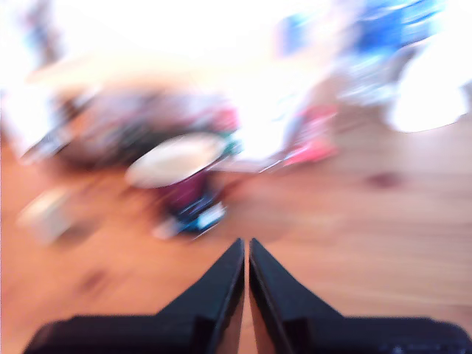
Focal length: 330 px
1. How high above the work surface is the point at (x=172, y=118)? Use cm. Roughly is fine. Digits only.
7
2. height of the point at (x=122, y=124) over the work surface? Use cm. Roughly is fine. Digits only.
6
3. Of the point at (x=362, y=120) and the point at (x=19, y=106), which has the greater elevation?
point at (x=19, y=106)
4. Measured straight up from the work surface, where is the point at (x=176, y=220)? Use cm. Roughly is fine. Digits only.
3
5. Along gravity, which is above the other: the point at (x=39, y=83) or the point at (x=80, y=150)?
point at (x=39, y=83)
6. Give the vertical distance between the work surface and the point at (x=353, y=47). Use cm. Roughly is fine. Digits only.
10
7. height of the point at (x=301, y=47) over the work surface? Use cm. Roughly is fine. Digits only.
14
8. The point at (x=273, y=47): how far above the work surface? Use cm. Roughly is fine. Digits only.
15
